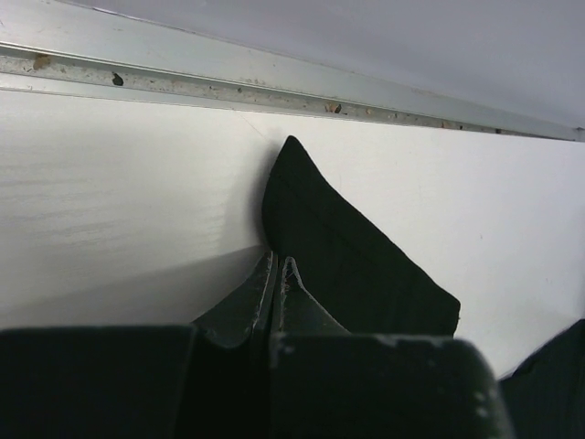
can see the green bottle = No
metal rail (x, y) = column 183, row 79
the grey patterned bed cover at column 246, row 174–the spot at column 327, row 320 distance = Not found
